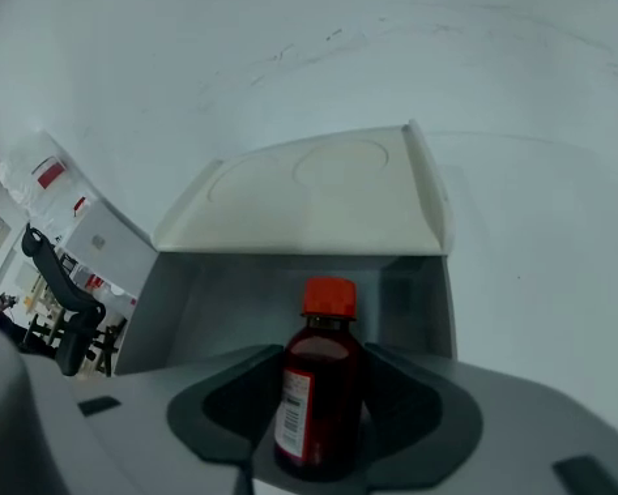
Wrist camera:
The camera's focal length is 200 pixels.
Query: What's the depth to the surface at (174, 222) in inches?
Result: about 7.2 inches
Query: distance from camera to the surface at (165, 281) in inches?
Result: about 7.1 inches
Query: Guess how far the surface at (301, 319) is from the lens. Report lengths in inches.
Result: about 6.1 inches
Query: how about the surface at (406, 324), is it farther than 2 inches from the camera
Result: yep
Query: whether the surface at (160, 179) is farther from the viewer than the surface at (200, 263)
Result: yep
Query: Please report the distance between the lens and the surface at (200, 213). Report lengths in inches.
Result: about 7.0 inches
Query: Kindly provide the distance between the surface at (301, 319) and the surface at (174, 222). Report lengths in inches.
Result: about 6.2 inches
